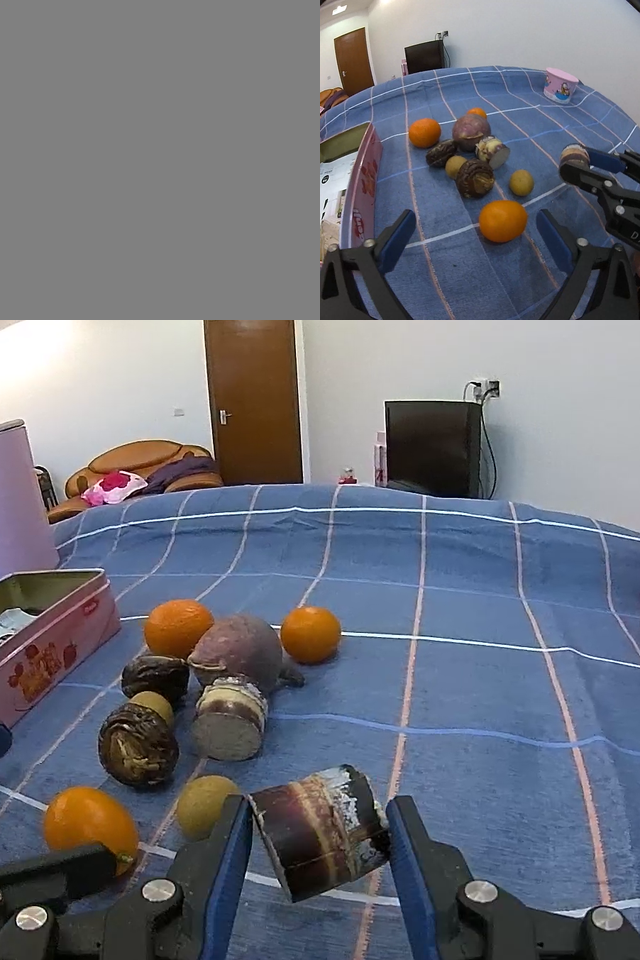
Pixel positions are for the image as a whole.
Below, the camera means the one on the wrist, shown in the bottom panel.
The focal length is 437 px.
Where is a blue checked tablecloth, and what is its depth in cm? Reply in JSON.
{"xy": [522, 774], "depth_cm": 17.8}
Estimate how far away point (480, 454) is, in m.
1.36
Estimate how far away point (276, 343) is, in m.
3.22
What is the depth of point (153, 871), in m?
0.15
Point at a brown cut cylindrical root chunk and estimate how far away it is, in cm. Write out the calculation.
Location: (320, 838)
Endpoints: (267, 851), (380, 807)
Size in pixels = √((380 − 267)² + (851 − 807)²) = 121 px
Actual size ≈ 3.1 cm
Distance = focal length × actual size / size in pixels = 437 × 3.1 / 121 = 11.2 cm
